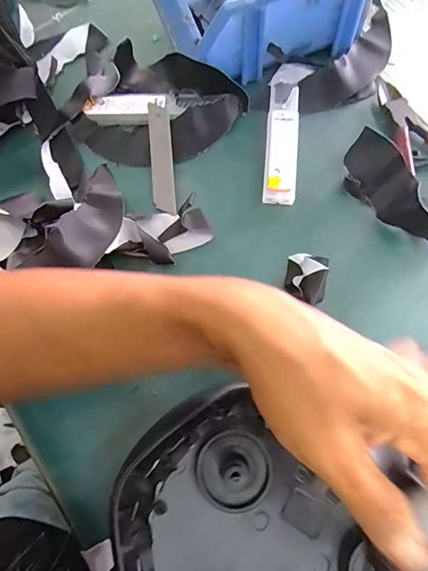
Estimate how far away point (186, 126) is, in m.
0.329
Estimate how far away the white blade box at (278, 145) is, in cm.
33.6
